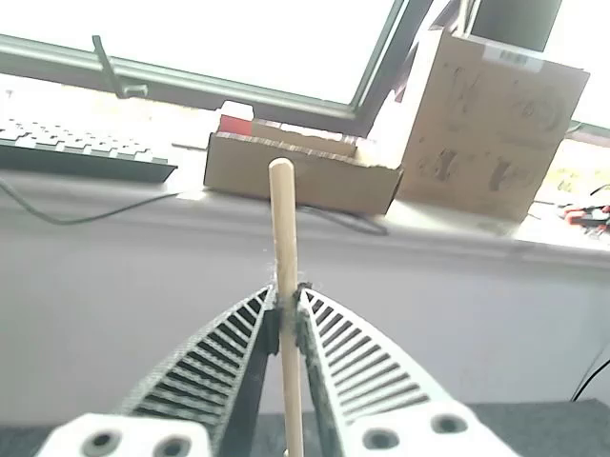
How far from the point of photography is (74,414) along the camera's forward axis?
1.545 ft

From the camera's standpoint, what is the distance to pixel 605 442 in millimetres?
612

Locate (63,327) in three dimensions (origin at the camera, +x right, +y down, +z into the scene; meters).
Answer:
(-0.239, 0.097, 0.429)

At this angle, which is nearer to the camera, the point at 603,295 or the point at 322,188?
the point at 322,188

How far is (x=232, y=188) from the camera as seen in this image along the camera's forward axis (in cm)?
39.9

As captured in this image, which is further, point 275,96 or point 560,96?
point 275,96

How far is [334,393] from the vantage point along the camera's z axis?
0.09 meters

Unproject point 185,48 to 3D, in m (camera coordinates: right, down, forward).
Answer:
(-0.200, -0.305, 0.725)

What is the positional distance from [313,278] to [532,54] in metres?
0.34

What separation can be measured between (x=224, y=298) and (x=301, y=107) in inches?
18.03

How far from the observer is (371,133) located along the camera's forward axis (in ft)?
2.72

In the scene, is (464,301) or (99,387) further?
(464,301)

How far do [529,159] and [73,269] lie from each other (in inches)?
20.39

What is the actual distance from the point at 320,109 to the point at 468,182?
14.31 inches

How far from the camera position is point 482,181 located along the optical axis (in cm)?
53.0

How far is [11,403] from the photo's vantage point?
44.8 centimetres

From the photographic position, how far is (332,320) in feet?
0.36
